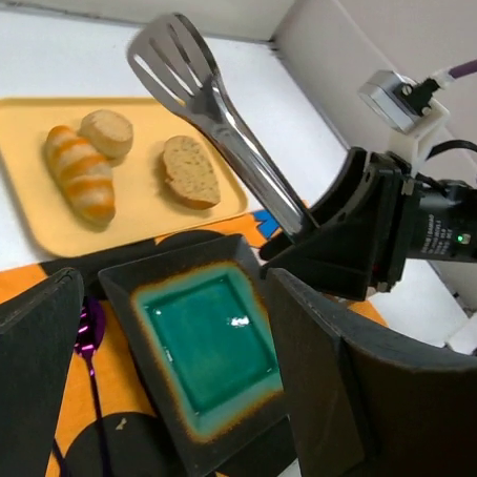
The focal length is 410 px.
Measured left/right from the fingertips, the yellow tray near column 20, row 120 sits 19.3 cm to the left.
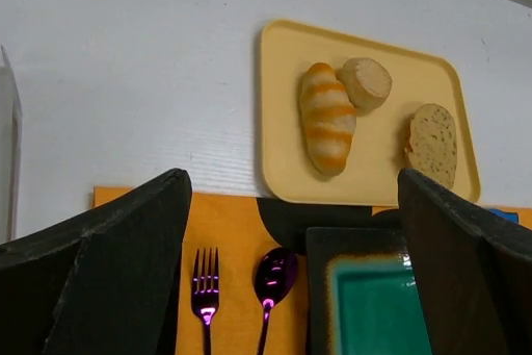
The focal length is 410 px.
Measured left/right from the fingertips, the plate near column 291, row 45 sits 1.5 cm to the left.
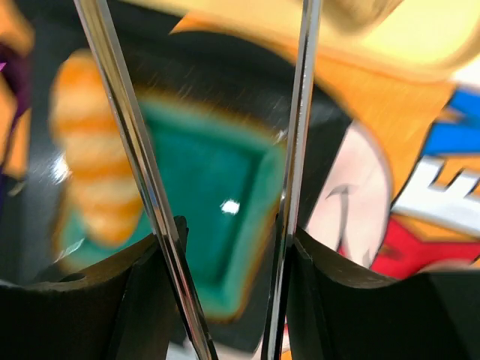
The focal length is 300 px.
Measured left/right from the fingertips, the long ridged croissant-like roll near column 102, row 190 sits 8.4 cm to the left.
